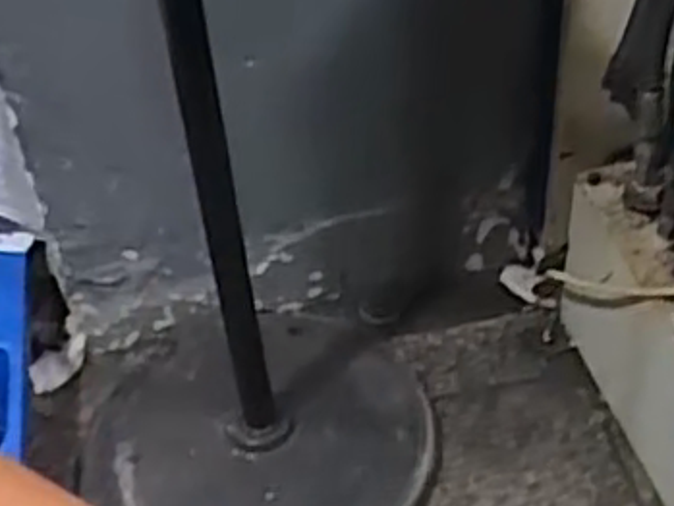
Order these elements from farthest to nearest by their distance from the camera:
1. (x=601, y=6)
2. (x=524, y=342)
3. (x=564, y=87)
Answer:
(x=524, y=342), (x=564, y=87), (x=601, y=6)

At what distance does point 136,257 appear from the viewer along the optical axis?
4.852ft

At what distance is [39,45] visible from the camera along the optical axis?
130.8cm

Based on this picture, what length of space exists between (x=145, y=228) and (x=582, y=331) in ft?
1.772

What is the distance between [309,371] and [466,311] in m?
0.234

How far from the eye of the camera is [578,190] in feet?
4.460

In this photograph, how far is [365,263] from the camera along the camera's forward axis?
1.558 meters

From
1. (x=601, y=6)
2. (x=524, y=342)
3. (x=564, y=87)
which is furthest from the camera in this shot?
(x=524, y=342)

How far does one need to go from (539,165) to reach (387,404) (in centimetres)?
36.0

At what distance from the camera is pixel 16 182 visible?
145.3 centimetres

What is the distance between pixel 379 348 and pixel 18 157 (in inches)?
19.01

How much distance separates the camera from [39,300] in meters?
1.549

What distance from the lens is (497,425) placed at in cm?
140.3

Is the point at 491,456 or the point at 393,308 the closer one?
the point at 491,456

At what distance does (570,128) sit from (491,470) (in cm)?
40.4

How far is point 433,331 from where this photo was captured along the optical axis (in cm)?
151.0

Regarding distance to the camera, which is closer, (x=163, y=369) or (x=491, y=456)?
(x=491, y=456)

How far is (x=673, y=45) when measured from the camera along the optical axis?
103.0 centimetres

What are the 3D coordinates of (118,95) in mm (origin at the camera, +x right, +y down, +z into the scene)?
(-234, -170, 1327)

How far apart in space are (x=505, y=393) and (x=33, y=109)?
2.095ft

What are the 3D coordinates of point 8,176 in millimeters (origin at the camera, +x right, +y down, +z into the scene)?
(-381, -89, 1447)

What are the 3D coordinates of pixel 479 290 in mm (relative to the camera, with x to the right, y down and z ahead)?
(189, 50, 1571)

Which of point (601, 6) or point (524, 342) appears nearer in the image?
point (601, 6)
